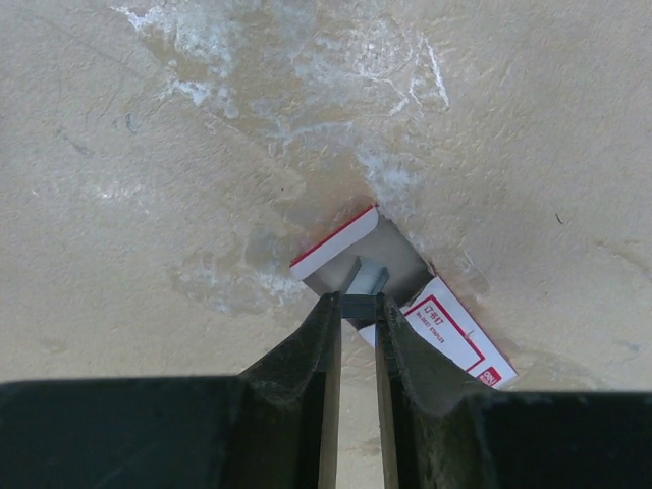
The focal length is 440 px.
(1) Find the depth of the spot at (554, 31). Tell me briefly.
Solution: The depth is 14.0cm.
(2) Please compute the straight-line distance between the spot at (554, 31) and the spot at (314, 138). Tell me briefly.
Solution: roughly 8.7cm
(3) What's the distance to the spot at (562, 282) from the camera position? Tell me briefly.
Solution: Around 18.2cm.
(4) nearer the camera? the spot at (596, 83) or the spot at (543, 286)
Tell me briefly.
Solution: Going with the spot at (596, 83).
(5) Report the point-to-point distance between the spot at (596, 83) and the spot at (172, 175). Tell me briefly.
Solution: Around 15.0cm, point to point.
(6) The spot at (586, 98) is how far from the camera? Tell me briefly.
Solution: About 14.9cm from the camera.
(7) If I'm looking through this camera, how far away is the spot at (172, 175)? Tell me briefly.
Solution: 15.5cm from the camera.
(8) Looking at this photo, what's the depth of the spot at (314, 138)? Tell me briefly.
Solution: 15.1cm from the camera.
